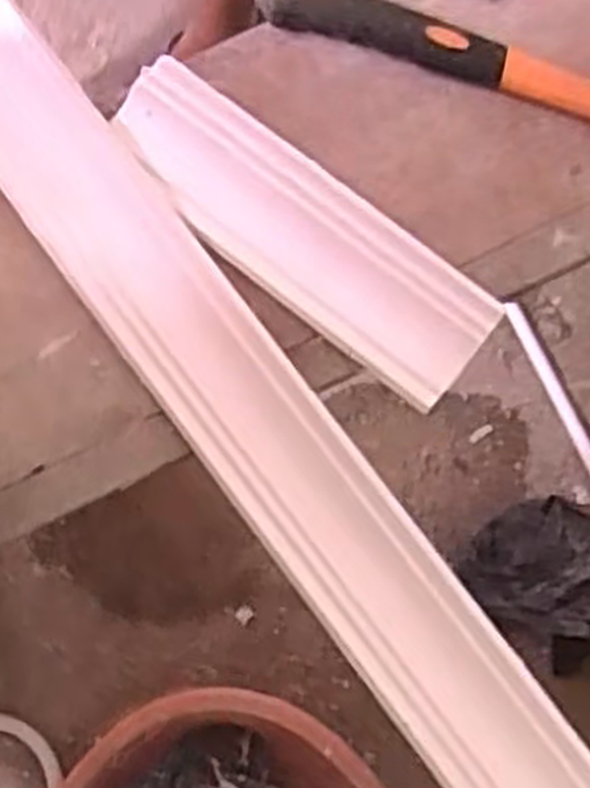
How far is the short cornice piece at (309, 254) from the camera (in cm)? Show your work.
Opposite edges: (123, 101), (470, 365)
Actual size: about 24.0 cm
Apparent size = sqrt((470 - 123)^2 + (365 - 101)^2) = 436 px
Focal length: about 1030 px
Depth = focal length * actual size / apparent size = 1030 * 24.0 / 436 = 56.7 cm
